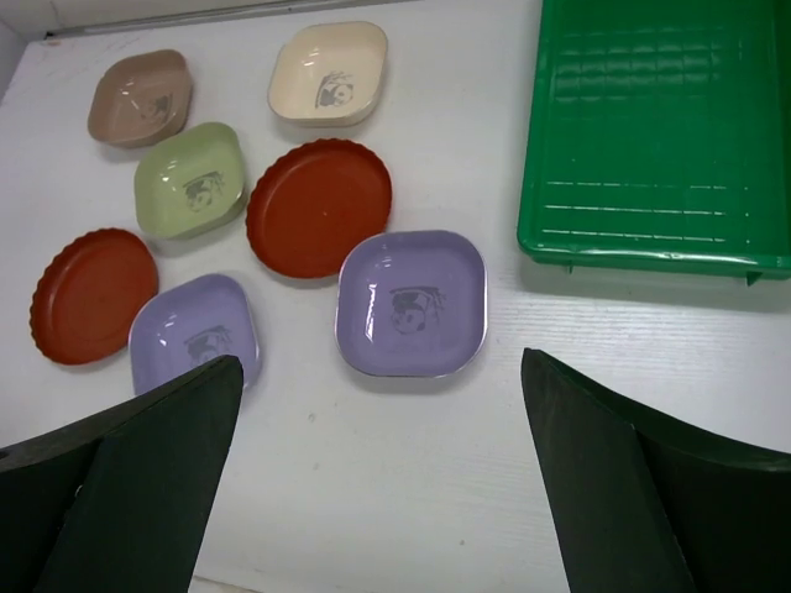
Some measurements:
How far to the side of the end effector does the plastic bin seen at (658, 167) lie, in millimetres? Answer in JSON. Count right as positive. Answer: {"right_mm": 262}
I want to know the distance between the gripper fingertips and the lavender plate seen at (410, 320). [millimetres] Answer in JSON. Answer: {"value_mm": 340}
Where along the depth axis is the plastic bin, counting from the camera, in millimetres? Answer in JSON. Answer: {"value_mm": 475}
